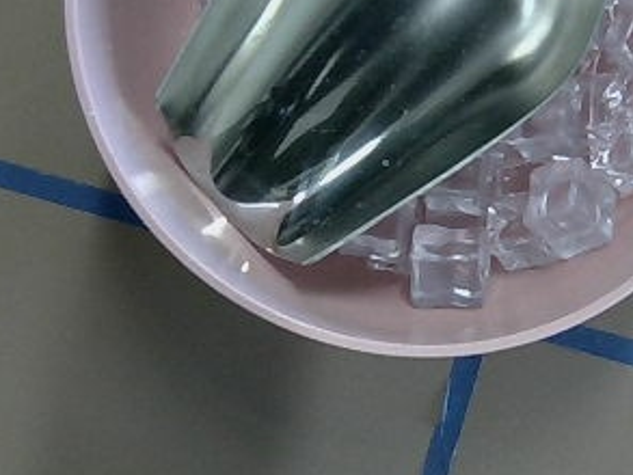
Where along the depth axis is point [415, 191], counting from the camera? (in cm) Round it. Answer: Roughly 30cm from the viewpoint.
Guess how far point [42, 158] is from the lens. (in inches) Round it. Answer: That's 15in.
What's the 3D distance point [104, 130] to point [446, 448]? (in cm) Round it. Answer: About 17cm apart.
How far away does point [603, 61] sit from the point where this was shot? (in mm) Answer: About 324mm from the camera.
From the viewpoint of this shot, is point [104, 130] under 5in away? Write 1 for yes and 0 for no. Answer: 0
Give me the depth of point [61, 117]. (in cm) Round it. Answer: Close to 39cm.
